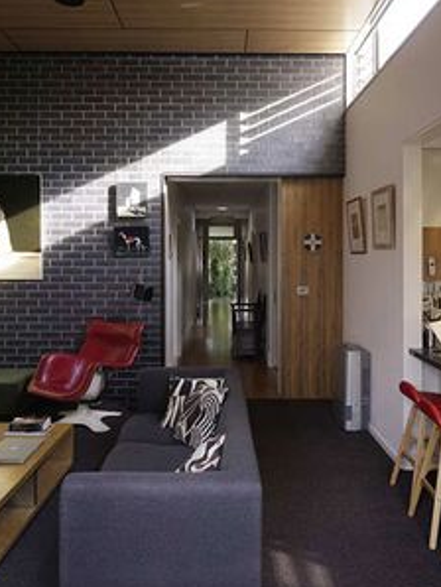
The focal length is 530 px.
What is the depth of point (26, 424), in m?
3.410
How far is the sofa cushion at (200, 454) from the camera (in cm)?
235.5
